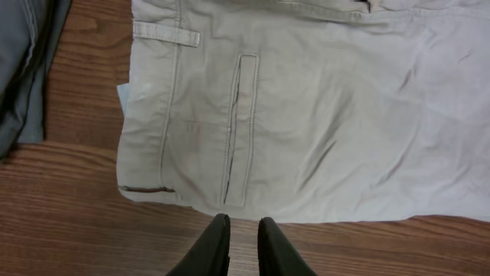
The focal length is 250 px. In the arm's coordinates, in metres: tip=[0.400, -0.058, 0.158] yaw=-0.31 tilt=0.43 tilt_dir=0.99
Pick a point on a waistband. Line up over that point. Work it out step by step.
Waistband: pixel (19, 70)
Where the gripper would land: (226, 166)
Offset right in the image ≈ -0.167 m
Offset up in the image ≈ 0.082 m
Image right, in the arm's axes = (cos(yaw), sin(yaw)) = (cos(-0.31), sin(-0.31)) = (0.952, -0.305)
Image up, in the arm's axes = (-sin(yaw), cos(yaw)) = (0.305, 0.952)
Move = offset right * image right + offset up * image up = -0.167 * (0.952, -0.305) + 0.082 * (0.305, 0.952) = (-0.134, 0.129) m
Target = tip + move = (0.400, -0.058) + (-0.134, 0.129) = (0.266, 0.071) m
Distance to move = sqrt((-0.134)^2 + 0.129^2) = 0.186 m
Already lined up (within 0.02 m)? 0.186 >= 0.02, so no
